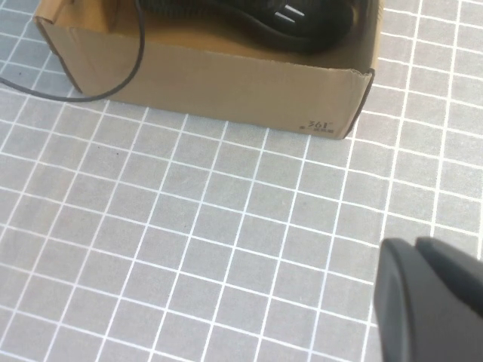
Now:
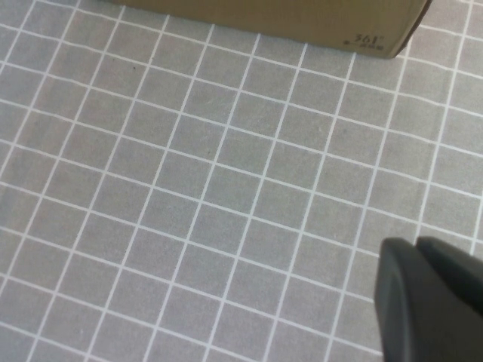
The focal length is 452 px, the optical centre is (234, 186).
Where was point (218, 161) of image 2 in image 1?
[193, 233]
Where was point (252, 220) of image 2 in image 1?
[225, 287]
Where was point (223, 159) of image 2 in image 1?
[198, 232]
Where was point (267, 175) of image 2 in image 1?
[238, 245]
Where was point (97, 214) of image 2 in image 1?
[82, 288]
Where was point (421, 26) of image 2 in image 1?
[364, 111]
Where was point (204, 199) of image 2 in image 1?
[182, 269]
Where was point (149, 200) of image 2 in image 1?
[130, 272]
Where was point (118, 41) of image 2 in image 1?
[103, 130]
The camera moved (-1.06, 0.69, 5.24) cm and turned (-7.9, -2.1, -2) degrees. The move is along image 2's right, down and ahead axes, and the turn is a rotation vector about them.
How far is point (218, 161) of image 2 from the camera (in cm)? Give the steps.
In image 1: (193, 233)
Lens distortion: small
Corrected for the turn = (193, 233) rotated by (7.9, 2.1, 2) degrees = (209, 169)
Shift in x = 209 − 218 = -9 px, too small to triangulate
Estimated depth ≈ 43.1 cm
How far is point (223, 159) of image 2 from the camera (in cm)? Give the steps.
In image 1: (198, 232)
Lens distortion: small
Corrected for the turn = (198, 232) rotated by (7.9, 2.1, 2) degrees = (214, 168)
Shift in x = 214 − 223 = -9 px, too small to triangulate
Estimated depth ≈ 43.1 cm
